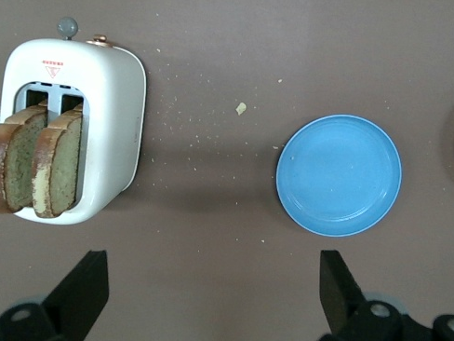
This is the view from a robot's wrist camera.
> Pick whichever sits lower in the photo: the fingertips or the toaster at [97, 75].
In the photo, the fingertips appear lower than the toaster at [97, 75].
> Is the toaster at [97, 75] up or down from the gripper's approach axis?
It's up.
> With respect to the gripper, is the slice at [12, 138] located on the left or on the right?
Confirmed: left.
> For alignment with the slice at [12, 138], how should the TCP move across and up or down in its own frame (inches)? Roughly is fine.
You'd move 9 inches to the left and 1 inch up.
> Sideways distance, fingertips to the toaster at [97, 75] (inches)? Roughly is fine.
6 inches to the left, roughly.
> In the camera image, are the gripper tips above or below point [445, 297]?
In the camera image, the gripper tips are above point [445, 297].
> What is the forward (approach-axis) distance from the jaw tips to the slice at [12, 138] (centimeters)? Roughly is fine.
That'd be 20 centimeters.
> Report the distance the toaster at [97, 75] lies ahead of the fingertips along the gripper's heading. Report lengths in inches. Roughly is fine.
About 10 inches along the axis.
